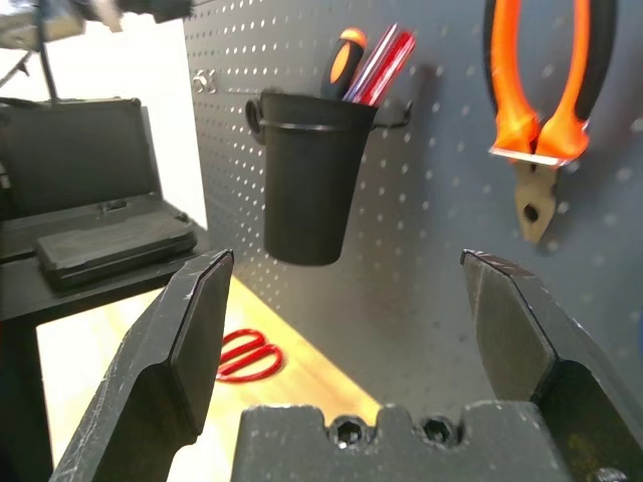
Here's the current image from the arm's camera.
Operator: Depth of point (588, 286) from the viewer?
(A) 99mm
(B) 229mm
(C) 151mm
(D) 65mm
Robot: B
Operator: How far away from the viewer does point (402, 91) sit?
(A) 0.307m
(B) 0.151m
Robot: A
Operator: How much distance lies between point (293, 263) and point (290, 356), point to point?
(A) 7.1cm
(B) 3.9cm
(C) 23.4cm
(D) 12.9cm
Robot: C
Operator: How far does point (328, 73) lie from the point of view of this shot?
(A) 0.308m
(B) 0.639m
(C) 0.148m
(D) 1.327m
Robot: A
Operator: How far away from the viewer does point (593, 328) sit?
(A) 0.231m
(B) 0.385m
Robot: A
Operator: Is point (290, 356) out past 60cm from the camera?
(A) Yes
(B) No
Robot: B
